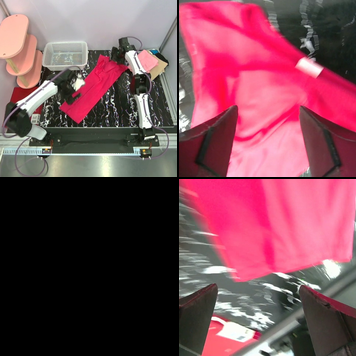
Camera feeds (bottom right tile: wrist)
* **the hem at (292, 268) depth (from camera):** 25.0 centimeters
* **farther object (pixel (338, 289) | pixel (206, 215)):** pixel (338, 289)
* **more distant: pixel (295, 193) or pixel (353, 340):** pixel (295, 193)
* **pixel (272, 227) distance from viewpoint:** 20.5 centimeters
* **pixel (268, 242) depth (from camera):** 21.8 centimeters
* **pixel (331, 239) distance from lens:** 22.1 centimeters
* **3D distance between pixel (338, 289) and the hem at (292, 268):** 10.9 centimeters
